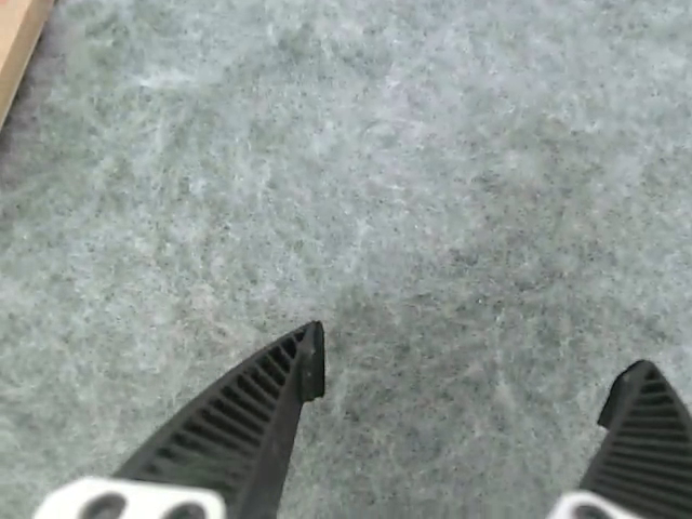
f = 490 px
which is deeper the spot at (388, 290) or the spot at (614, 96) spot at (614, 96)
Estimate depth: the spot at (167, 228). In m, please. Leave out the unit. 0.150
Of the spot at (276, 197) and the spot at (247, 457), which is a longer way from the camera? spot at (276, 197)
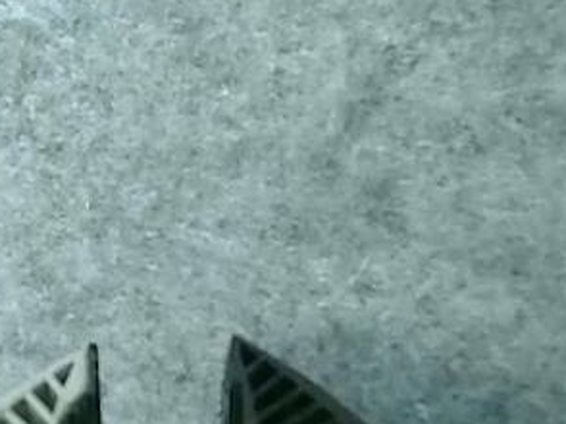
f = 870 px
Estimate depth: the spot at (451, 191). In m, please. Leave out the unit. 0.150
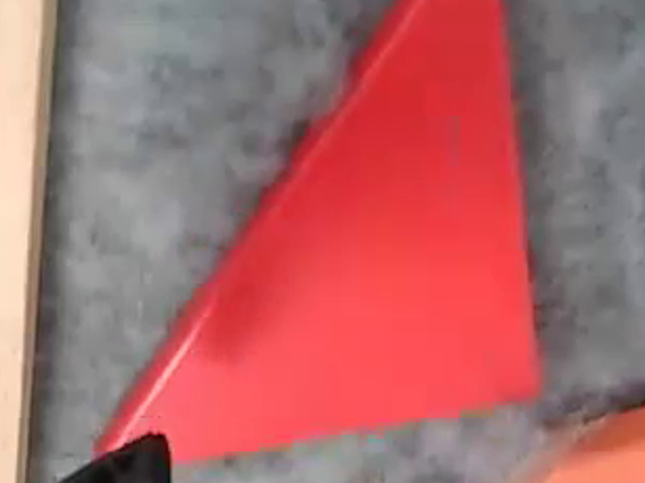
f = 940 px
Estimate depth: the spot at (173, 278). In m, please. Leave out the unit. 0.138
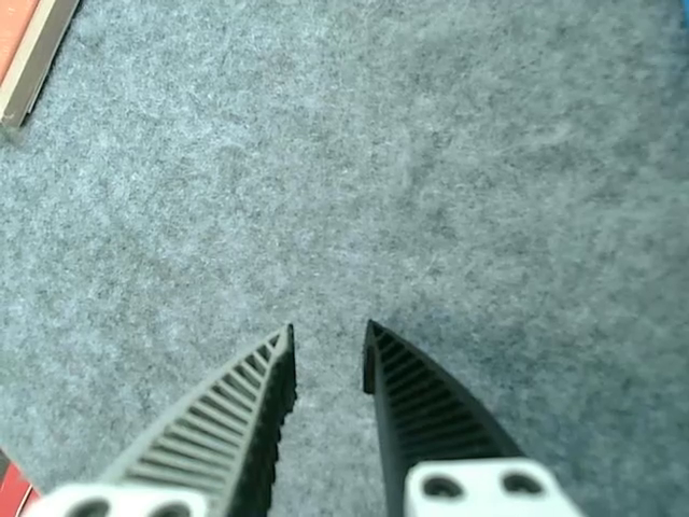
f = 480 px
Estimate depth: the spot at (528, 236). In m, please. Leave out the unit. 0.137
